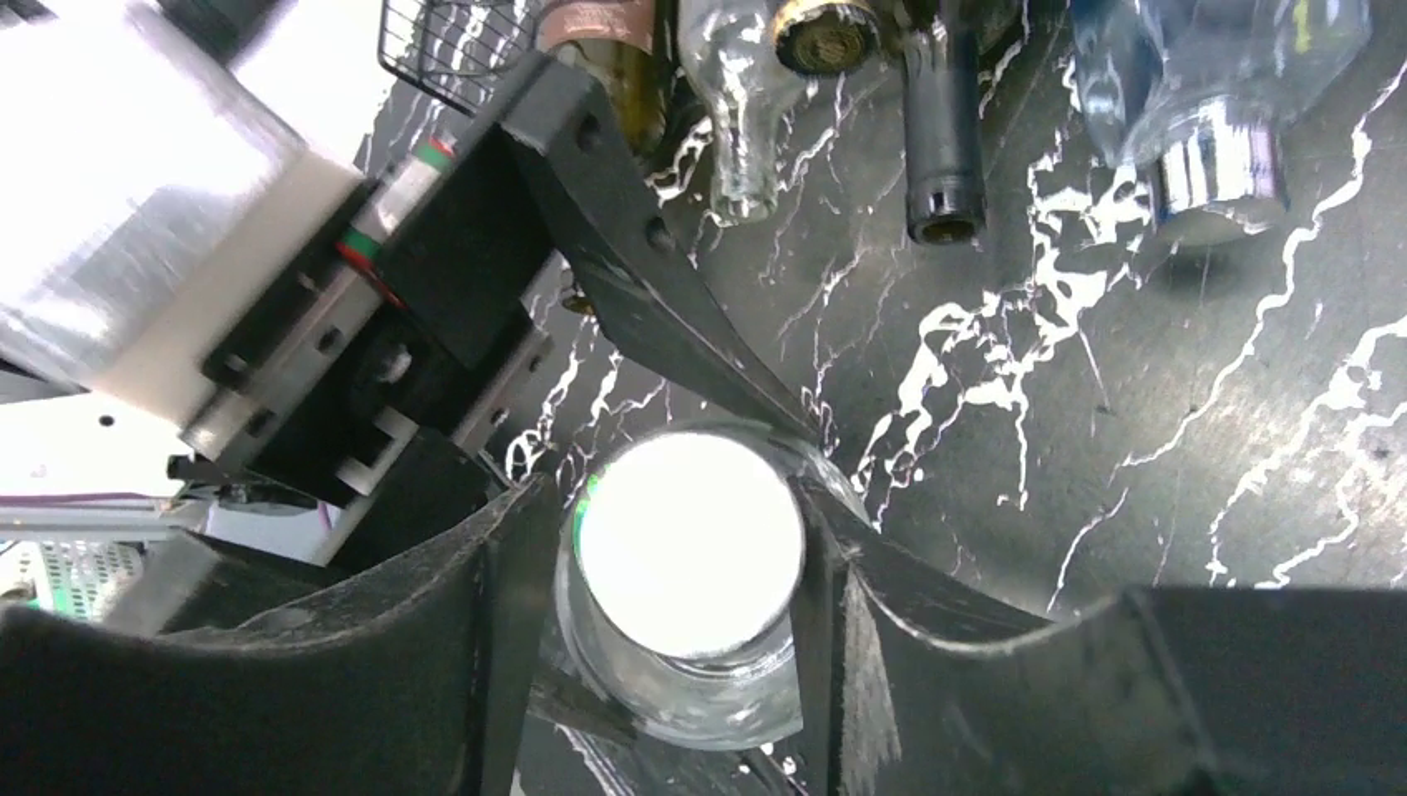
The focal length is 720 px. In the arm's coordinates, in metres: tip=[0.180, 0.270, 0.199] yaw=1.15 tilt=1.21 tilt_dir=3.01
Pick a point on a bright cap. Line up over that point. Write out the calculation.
Bright cap: at (689, 531)
Where the gripper would land: (954, 534)
Offset right in the picture ≈ 0.022 m (measured parallel to the ground, though from here the point appears left of the landing spot)
Offset up in the picture ≈ -0.011 m
Picture right, in the arm's axes = (cos(yaw), sin(yaw)) = (cos(1.15), sin(1.15)) = (0.408, 0.913)
Picture up, in the arm's axes = (-sin(yaw), cos(yaw)) = (-0.913, 0.408)
Move = offset right * picture right + offset up * picture up = 0.022 * (0.408, 0.913) + (-0.011) * (-0.913, 0.408) = (0.019, 0.016) m
Target = tip + move = (0.180, 0.270) + (0.019, 0.016) = (0.199, 0.286) m
Distance to move = sqrt(0.019^2 + 0.016^2) = 0.025 m
Lined up before the move (within 0.02 m)? 0.025 >= 0.02, so no
